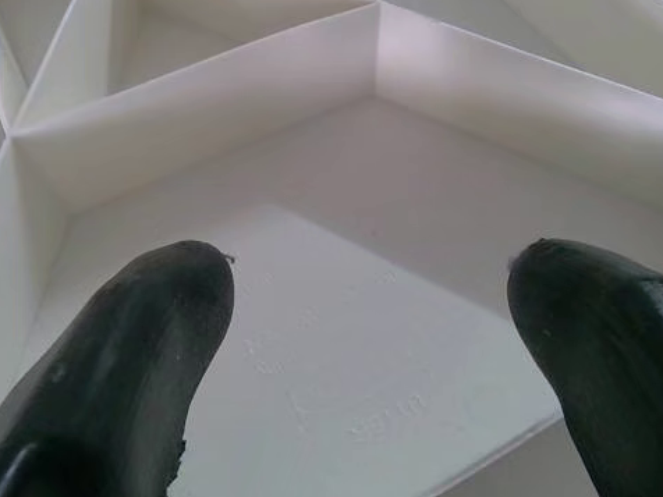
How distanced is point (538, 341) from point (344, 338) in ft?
0.24

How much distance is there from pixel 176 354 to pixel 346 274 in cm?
10.0

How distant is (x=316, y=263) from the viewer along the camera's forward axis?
174mm

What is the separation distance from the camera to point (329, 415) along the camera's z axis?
14.8 centimetres

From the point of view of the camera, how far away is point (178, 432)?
80 millimetres

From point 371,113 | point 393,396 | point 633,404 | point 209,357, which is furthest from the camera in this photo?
point 371,113

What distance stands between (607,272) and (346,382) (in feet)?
0.30

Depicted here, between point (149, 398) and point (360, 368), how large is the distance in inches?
3.77

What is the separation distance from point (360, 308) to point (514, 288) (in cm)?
6.9

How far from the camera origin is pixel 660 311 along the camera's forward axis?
67mm

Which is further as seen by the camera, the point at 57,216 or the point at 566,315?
the point at 57,216

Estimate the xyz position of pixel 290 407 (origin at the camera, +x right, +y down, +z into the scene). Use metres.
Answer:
(-0.011, 0.042, 0.149)

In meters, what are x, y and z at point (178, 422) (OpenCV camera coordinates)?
(-0.022, 0.025, 0.079)

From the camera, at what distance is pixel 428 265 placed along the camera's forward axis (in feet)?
0.57

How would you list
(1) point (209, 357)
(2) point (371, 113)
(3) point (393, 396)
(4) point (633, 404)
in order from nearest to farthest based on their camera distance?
(4) point (633, 404)
(1) point (209, 357)
(3) point (393, 396)
(2) point (371, 113)

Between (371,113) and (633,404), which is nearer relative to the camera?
(633,404)

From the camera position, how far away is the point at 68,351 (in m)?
0.06

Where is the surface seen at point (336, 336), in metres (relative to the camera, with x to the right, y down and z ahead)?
(0.001, 0.025, 0.161)

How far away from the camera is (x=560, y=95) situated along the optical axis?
17.3cm

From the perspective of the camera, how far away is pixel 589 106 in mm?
171

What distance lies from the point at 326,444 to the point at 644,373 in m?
0.09

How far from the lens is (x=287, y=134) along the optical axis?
0.20m

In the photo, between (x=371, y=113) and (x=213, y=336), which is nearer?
(x=213, y=336)
